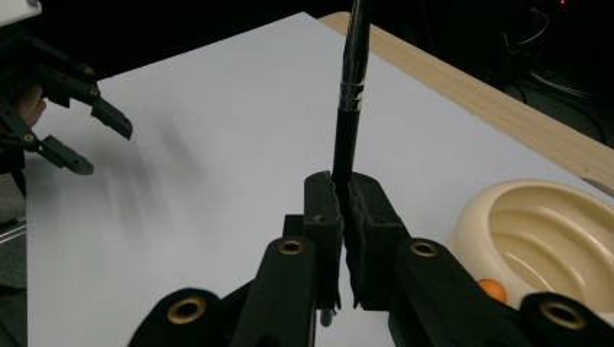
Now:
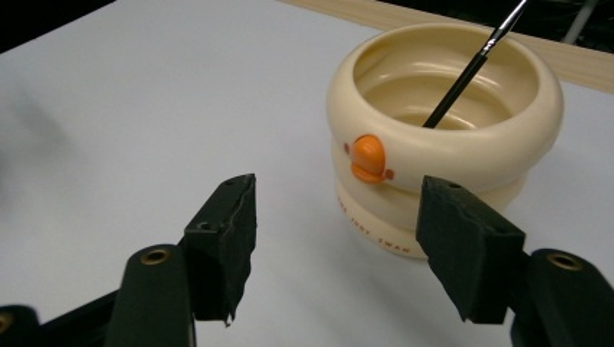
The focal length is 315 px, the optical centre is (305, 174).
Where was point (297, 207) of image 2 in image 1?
hidden
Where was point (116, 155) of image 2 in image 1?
[244, 186]
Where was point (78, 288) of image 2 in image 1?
hidden
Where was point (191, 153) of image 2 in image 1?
hidden
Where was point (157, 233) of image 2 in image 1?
hidden
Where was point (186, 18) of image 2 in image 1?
[311, 65]
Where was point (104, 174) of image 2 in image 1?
[234, 201]
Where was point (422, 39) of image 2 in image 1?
[549, 193]
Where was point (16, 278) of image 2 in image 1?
[164, 272]
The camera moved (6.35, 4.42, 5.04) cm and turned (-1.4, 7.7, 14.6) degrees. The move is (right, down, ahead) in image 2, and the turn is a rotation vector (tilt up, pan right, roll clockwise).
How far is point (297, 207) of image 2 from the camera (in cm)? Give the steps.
Same point in image 1: hidden, so can't triangulate
Depth: about 22.1 cm
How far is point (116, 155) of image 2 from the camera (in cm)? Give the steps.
Same point in image 1: (244, 186)
Lens distortion: small
Corrected for the turn = (244, 186) rotated by (1.4, -7.7, -14.6) degrees = (203, 200)
Shift in x = 203 - 116 = 87 px
Pixels from centre = 203 - 305 = -102 px
Depth = (focal length * move right - pixels from centre * move ahead) / shift = (315 * 6.35 - (-102) * 5.04) / 87 = (2000.25 - (-514.08)) / 87 = 2514.33 / 87 = 28.9 cm
